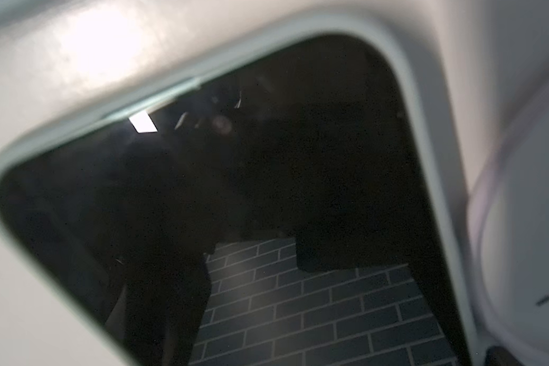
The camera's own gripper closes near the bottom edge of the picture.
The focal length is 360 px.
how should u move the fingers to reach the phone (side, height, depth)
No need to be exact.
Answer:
Left 1 millimeter, then up 30 millimeters, then back 3 millimeters
